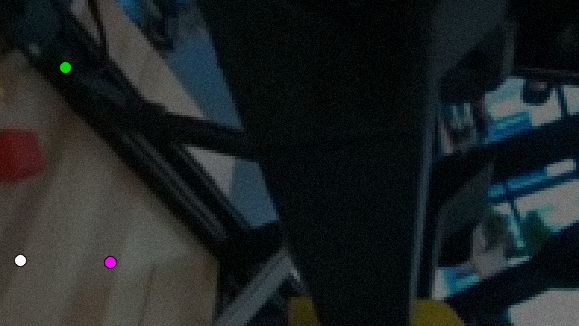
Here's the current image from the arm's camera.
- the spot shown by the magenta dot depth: 55.1 cm.
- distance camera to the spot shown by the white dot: 46.2 cm.
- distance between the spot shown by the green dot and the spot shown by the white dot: 18.1 cm.
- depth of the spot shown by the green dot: 56.1 cm.
